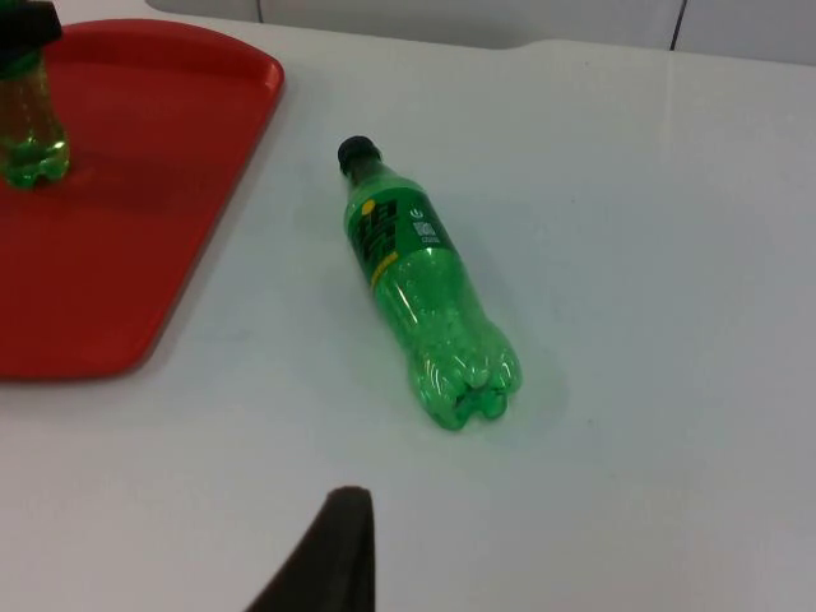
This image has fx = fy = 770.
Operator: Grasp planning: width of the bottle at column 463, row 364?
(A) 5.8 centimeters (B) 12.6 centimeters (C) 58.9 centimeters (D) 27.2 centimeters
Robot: A
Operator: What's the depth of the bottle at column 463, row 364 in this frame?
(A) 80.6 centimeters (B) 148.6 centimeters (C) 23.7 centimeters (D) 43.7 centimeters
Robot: D
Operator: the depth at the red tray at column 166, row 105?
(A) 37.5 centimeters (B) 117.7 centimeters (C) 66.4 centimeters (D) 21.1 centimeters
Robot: C
